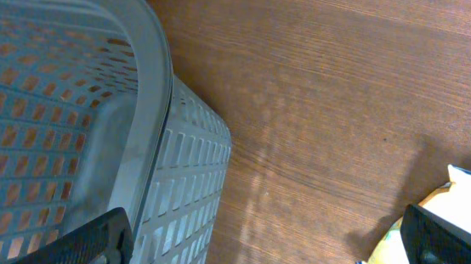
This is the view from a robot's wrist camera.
In this image, the grey slatted basket at pixel (x=112, y=141) sits on the gripper's left.
The forward offset of the grey slatted basket at pixel (x=112, y=141) from the gripper's fingertips along the approach axis is 30cm.
